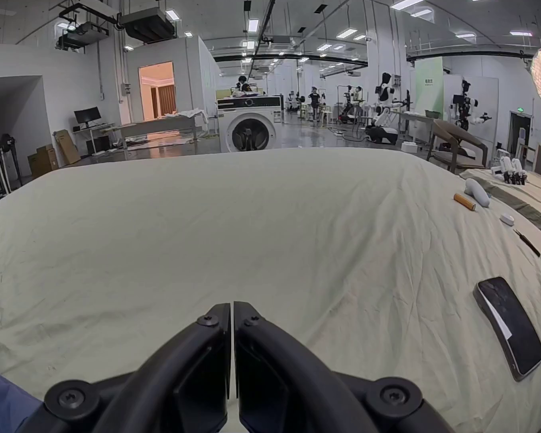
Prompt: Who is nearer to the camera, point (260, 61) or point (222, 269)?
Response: point (222, 269)

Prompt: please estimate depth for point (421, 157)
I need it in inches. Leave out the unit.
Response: 140.9

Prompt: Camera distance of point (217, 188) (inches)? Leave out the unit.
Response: 22.0

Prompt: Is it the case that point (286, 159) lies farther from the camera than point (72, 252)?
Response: Yep.

